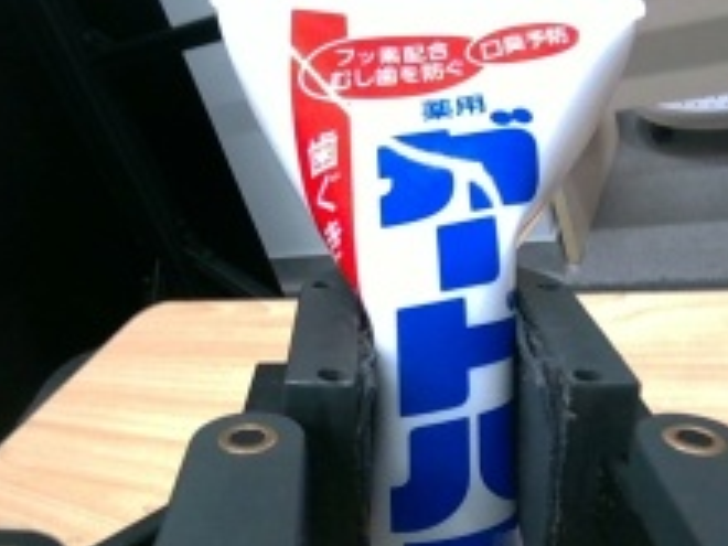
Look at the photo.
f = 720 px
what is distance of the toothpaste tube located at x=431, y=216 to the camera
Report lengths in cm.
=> Maybe 9 cm.
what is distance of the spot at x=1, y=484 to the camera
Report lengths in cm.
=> Maybe 43 cm.
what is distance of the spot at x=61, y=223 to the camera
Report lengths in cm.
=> Maybe 141 cm.
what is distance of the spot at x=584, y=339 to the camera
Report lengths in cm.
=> Maybe 8 cm.
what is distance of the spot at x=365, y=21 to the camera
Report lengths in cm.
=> Maybe 9 cm.
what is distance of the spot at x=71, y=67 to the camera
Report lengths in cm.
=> Maybe 127 cm.
